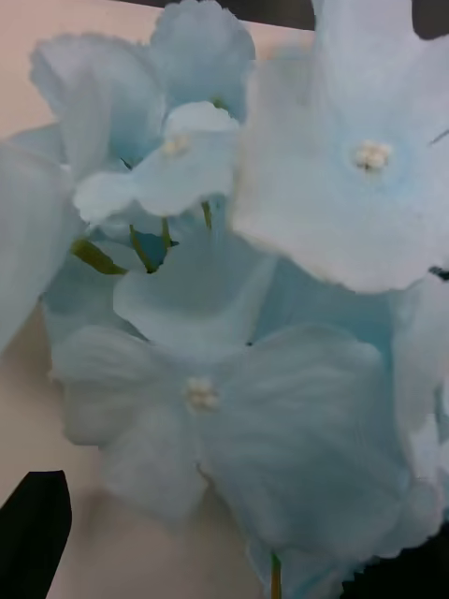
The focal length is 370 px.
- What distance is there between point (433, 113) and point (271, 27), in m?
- 0.202 metres
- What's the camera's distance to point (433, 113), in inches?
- 2.4 inches
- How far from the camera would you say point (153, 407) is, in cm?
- 6.4 centimetres
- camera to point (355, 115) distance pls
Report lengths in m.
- 0.058 metres
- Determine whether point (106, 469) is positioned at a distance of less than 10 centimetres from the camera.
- yes
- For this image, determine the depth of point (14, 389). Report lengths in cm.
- 13.1 centimetres
